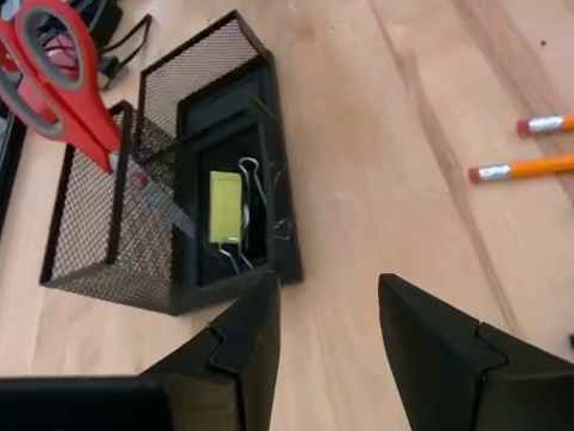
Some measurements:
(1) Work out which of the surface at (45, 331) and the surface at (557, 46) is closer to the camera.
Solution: the surface at (557, 46)
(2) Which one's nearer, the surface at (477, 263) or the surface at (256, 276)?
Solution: the surface at (477, 263)
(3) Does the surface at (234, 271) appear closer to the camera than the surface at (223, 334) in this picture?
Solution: no
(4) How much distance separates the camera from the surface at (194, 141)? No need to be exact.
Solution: 13 in
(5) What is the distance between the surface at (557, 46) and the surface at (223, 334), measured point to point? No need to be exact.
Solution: 9 in
